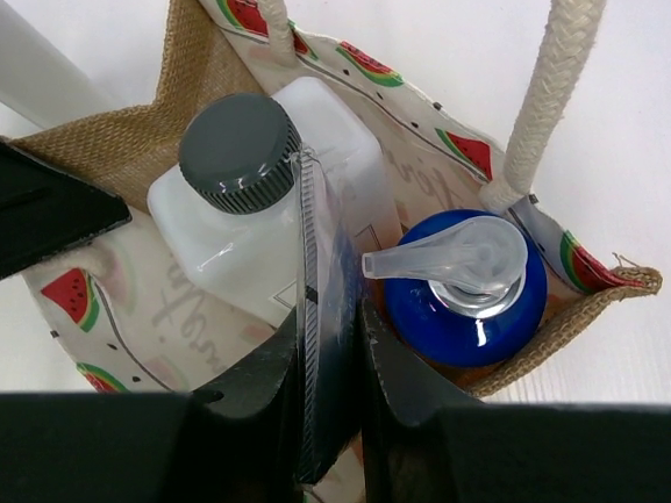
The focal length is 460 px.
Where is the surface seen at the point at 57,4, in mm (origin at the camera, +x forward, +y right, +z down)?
(406, -248, -221)

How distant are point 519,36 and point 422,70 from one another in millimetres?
73

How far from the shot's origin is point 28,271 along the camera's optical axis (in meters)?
0.178

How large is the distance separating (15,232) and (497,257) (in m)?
0.168

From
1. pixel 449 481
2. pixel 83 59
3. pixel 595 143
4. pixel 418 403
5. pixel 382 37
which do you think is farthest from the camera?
pixel 83 59

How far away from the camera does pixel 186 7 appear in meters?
0.186

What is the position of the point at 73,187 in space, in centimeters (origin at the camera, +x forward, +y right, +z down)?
(19.2, -11.0, -2.7)

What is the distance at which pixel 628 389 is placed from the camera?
0.253 meters

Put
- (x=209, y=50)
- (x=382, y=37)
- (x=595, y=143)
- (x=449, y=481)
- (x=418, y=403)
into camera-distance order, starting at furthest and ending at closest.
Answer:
1. (x=382, y=37)
2. (x=595, y=143)
3. (x=209, y=50)
4. (x=418, y=403)
5. (x=449, y=481)

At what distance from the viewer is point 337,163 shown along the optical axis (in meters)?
0.142

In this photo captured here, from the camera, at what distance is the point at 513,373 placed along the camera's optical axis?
131 mm

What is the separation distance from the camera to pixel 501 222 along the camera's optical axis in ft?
0.381

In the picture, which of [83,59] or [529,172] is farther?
[83,59]

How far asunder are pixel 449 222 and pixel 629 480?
13.2 cm

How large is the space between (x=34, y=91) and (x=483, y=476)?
12.90 inches

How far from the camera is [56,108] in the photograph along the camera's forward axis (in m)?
0.291

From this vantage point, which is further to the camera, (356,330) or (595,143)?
(595,143)

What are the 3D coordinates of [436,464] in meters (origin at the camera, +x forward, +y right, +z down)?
(0.041, 0.009, 0.019)

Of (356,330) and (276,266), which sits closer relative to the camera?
(356,330)

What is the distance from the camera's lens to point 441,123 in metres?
0.158

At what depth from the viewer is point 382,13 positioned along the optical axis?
0.347 m

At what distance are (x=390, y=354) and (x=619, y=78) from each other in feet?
1.006

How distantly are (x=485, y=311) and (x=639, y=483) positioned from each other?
97 mm
